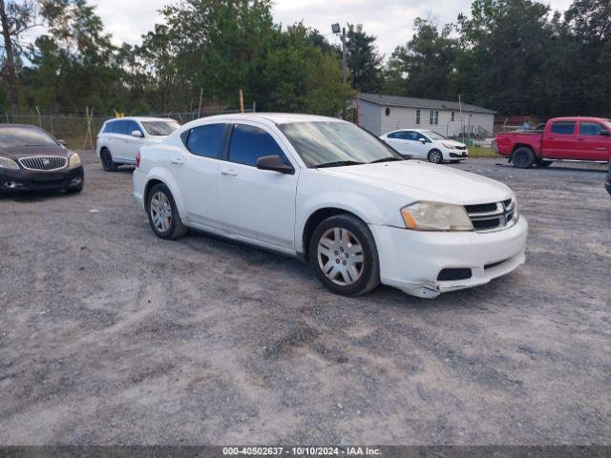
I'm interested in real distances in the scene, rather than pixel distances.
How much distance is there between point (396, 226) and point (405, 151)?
1683cm

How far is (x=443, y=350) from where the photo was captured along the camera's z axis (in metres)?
3.57

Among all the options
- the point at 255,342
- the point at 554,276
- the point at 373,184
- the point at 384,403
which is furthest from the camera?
the point at 554,276

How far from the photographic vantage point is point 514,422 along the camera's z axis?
9.01ft

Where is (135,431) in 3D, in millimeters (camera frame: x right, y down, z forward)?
(-885, 1054, 2668)

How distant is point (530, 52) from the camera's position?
51531 millimetres

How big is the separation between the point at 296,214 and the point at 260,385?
2067 mm

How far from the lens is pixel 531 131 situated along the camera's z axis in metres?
17.4

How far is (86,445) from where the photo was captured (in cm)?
256

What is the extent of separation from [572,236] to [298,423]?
5.86 metres

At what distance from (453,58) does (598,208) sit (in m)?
62.6

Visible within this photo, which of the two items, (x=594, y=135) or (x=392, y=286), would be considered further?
(x=594, y=135)

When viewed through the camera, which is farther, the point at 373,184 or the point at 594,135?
the point at 594,135

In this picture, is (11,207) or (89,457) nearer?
(89,457)

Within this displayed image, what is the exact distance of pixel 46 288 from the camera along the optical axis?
4867 millimetres

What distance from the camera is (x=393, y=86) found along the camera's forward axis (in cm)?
6856

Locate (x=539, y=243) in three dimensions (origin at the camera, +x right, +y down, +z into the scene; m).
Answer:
(3.06, 0.19, 6.70)

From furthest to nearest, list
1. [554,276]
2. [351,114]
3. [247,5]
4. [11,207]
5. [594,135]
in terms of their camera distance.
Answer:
[247,5]
[351,114]
[594,135]
[11,207]
[554,276]

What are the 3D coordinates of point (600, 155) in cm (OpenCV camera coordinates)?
(916, -229, 1592)

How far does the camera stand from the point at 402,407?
288 cm

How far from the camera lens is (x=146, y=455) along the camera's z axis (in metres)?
2.49

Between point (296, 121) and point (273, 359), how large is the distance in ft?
9.54

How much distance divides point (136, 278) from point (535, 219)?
247 inches
